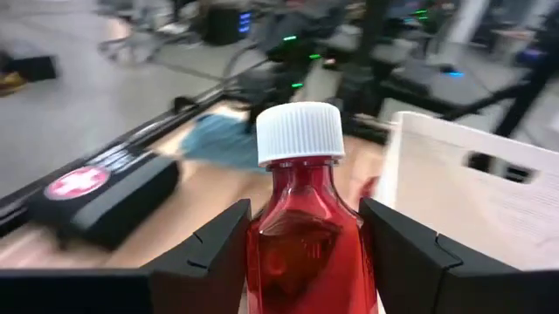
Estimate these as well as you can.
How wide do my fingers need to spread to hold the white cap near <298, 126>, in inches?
Looks like 0.7 in.
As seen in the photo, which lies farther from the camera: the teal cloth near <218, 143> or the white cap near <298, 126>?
The teal cloth.
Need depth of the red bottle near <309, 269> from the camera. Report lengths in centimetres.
I'd estimate 8.1 cm.
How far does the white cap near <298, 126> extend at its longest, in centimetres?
Roughly 2.8 cm.
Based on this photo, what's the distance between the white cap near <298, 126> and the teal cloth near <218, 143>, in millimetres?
Approximately 493 mm.
